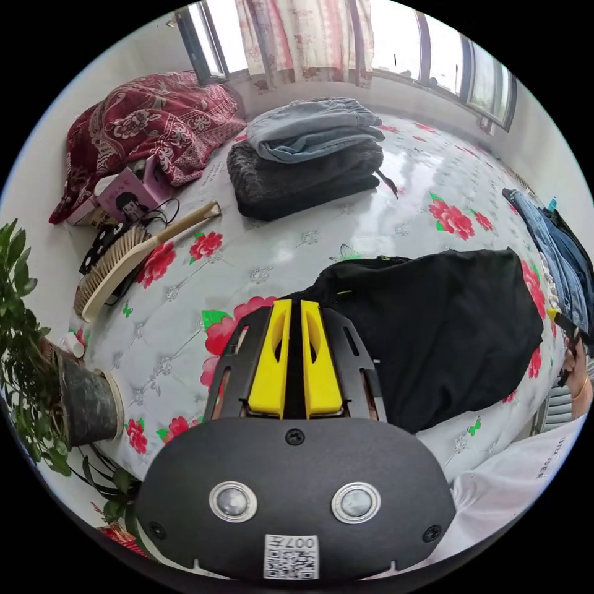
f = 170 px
**Question:** Can you tell if pixel <396, 439> is closer to the camera than pixel <291, 273>? True or false?
**Answer:** true

**Question:** what depth is pixel <336, 166> at
In cm, please. Answer in a sentence.
**Answer:** I'd say 29.4 cm.

**Question:** camera distance: pixel <278, 145> less than pixel <196, 184>? True or false?
**Answer:** true

**Question:** Need depth of pixel <159, 237> from the camera. In cm, please. Tell me briefly.
**Answer:** About 31.8 cm.

**Question:** Estimate, in the real 3D scene, the distance from pixel <396, 439> to pixel <336, 166>. In cm, please. Tell me briefly.
**Answer:** Looks like 41.7 cm.

**Question:** Has pixel <214, 427> got more than 7 cm of space between it and the camera? True or false?
**Answer:** false

